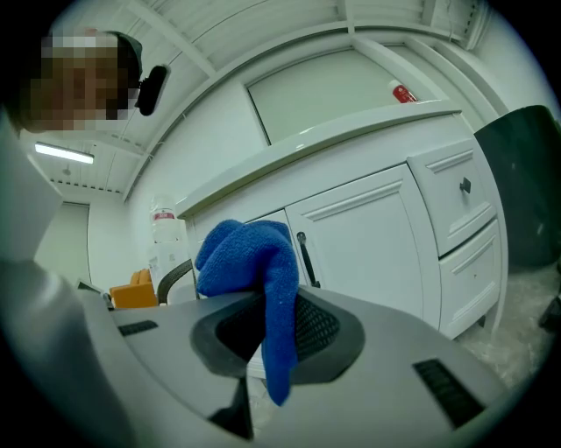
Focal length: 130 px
> Quick one: depth of the cloth in millimeters? Write "none" for anything that's not in the picture.
86 millimetres.
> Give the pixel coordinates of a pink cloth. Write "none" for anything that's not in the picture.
none
> At which pixel can you see any doors, and how far away, in millimeters? Write "none" for anything that's not in the picture.
x=368, y=245, 235 millimetres
